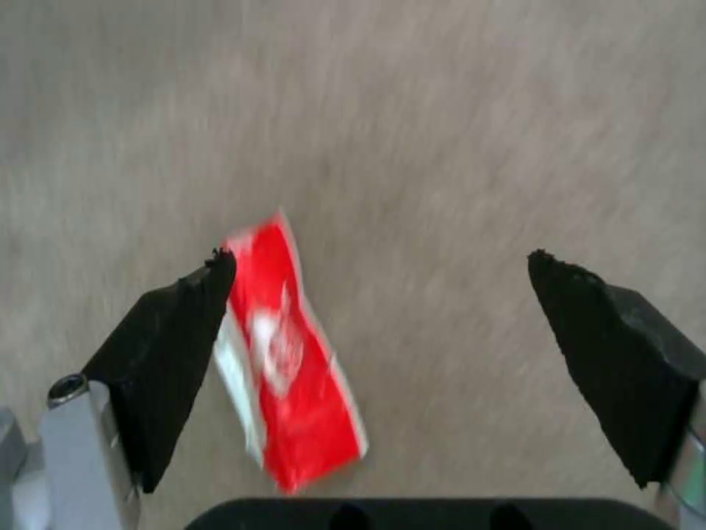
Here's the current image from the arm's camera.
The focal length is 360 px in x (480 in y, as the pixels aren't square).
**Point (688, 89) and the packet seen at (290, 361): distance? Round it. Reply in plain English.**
~54 cm

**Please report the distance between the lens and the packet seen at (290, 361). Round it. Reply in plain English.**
Looks like 27 cm.

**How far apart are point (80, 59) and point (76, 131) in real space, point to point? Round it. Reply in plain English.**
approx 6 cm

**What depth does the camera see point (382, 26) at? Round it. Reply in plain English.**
Depth: 40 cm.

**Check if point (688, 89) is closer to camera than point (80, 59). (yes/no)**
no

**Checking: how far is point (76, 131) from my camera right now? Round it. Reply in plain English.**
Roughly 33 cm.

